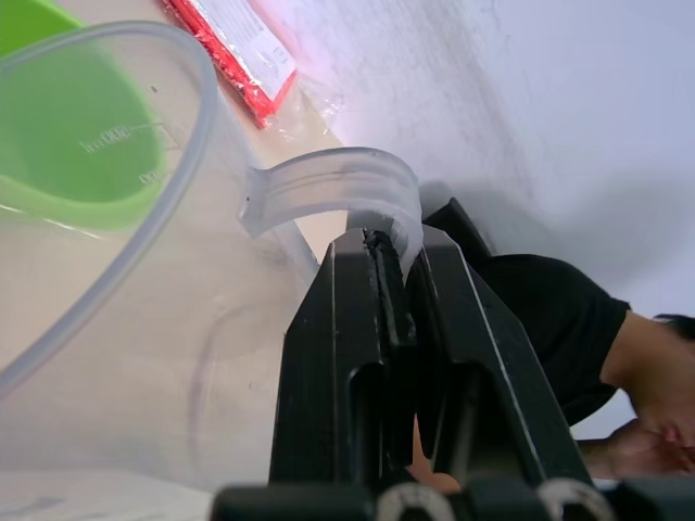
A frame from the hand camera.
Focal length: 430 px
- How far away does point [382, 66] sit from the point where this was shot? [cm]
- Roughly 65.5 cm.
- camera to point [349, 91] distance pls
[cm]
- Roughly 68.5 cm.
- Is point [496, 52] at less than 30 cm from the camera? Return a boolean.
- False
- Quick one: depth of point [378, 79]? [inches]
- Roughly 26.4 in.
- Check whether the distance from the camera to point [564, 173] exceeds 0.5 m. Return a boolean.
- True
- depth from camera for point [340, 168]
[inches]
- Roughly 3.2 in.
